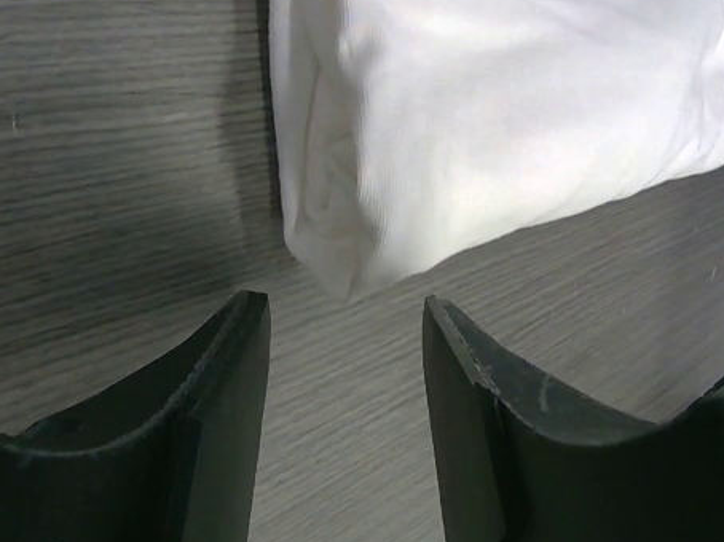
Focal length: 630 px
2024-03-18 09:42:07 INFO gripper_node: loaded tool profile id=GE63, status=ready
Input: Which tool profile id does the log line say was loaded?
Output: The loaded tool profile id is GE63.
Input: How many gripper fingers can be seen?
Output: Two fingers
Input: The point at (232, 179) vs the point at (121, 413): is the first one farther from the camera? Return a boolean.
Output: true
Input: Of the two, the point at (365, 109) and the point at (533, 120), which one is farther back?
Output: point at (533, 120)
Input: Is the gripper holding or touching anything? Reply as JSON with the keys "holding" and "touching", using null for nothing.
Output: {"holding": null, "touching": null}
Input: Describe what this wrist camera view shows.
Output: A piece of white fabric with some folds lies on a grey surface with a wood-like grain. Two dark gripper fingers reach in from the bottom of the view, with a gap between them.
